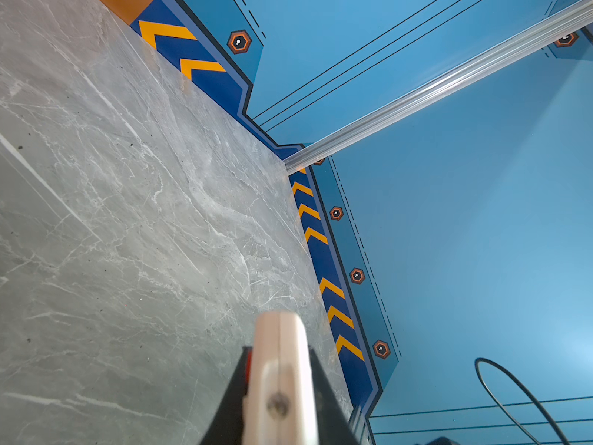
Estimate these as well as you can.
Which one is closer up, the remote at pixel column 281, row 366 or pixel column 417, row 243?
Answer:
The remote at pixel column 281, row 366
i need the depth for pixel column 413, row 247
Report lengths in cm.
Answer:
74.0 centimeters
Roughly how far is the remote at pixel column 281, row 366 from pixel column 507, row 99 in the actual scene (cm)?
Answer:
91.6 centimeters
